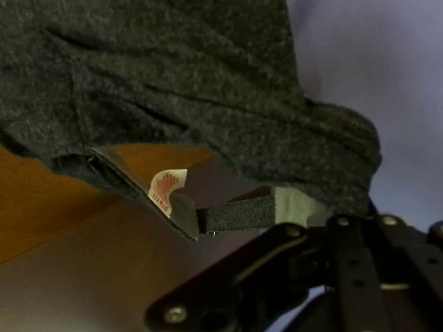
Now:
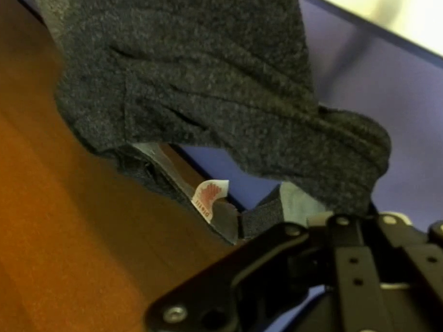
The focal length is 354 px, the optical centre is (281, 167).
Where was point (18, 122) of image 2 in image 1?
out of view
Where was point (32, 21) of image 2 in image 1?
out of view
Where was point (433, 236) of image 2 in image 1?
on the gripper
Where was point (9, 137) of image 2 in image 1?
out of view
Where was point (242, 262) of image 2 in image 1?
on the gripper
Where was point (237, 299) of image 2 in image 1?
on the gripper
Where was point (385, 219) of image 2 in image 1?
on the gripper
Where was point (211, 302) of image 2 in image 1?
on the gripper
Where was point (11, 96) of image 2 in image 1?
out of view
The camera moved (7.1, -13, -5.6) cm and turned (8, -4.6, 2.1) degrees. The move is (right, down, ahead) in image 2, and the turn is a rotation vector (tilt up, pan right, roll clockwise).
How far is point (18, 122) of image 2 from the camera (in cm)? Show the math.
In image 1: out of view, so can't triangulate
Depth ≈ 54.5 cm
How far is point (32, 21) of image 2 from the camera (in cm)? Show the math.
In image 1: out of view, so can't triangulate
Depth ≈ 81.8 cm
